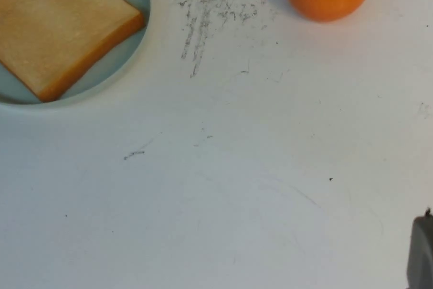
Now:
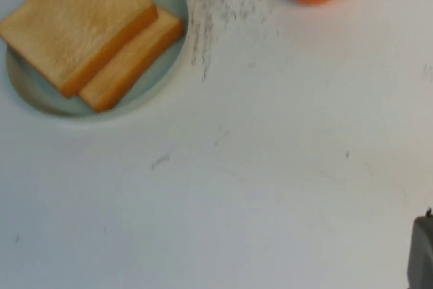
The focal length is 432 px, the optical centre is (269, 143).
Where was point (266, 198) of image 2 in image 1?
[239, 218]
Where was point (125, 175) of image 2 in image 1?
[93, 170]
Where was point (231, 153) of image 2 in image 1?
[210, 165]
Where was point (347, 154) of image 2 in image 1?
[329, 185]
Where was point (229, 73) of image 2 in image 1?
[220, 78]
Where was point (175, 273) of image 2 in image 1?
[132, 285]
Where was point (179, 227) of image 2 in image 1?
[143, 236]
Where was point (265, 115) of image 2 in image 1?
[250, 130]
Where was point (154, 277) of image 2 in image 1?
[108, 286]
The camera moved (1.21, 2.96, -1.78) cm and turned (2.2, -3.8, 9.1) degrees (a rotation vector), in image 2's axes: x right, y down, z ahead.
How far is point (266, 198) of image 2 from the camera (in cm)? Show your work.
In image 1: (239, 218)
Lens distortion: small
With the camera's turn undone = (239, 218) rotated by (-2.2, 3.8, -9.1) degrees = (281, 237)
Shift in y = 237 - 198 = 39 px
Pixels from centre = 237 - 143 = 94 px
Depth = (focal length · move down - pixels from centre · move ahead) / shift = (432 · 2.96 - 94 · (-1.78)) / 39 = (1278.72 - (-167.32)) / 39 = 1446.04 / 39 = 37.1 cm
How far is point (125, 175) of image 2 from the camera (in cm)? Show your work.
In image 1: (93, 170)
Lens distortion: small
With the camera's turn undone = (93, 170) rotated by (-2.2, 3.8, -9.1) degrees = (132, 211)
Shift in y = 211 - 175 = 36 px
Pixels from centre = 211 - 143 = 68 px
Depth = (focal length · move down - pixels from centre · move ahead) / shift = (432 · 2.96 - 68 · (-1.78)) / 36 = (1278.72 - (-121.04)) / 36 = 1399.76 / 36 = 38.9 cm
